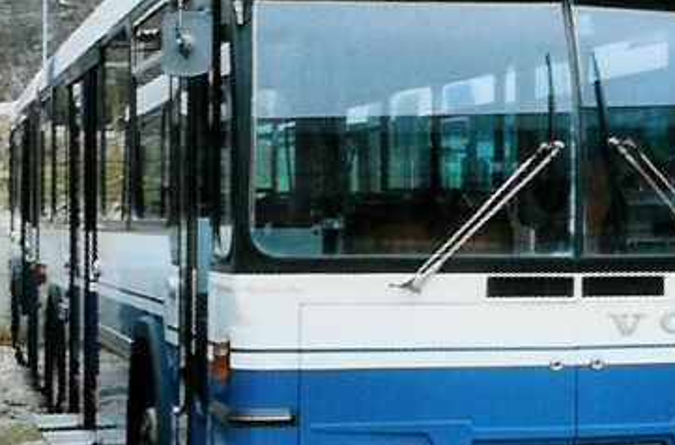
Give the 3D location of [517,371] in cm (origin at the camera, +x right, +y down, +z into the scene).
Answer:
(64, 53, 607)

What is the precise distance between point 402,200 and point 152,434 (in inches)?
104

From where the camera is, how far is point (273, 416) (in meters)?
5.92

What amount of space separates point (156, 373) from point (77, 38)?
4.17 meters

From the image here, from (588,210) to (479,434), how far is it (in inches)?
35.2

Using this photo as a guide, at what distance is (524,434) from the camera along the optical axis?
6.10 meters

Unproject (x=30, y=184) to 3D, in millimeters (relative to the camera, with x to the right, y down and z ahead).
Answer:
(-2623, -329, 15105)

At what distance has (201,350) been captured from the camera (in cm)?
646

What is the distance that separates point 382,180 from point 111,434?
402 cm

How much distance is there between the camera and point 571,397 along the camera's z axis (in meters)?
6.10

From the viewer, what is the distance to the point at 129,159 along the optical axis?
28.2 feet

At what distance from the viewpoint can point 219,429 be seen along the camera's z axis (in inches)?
242

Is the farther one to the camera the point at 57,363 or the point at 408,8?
the point at 57,363

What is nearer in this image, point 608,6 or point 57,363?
point 608,6

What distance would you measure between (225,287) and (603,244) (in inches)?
53.4

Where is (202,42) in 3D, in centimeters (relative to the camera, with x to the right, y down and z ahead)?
(-45, -61, 588)

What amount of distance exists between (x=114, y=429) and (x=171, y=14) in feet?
12.5

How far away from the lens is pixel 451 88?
5.99m

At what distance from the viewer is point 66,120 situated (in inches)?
464

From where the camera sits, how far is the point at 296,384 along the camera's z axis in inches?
234
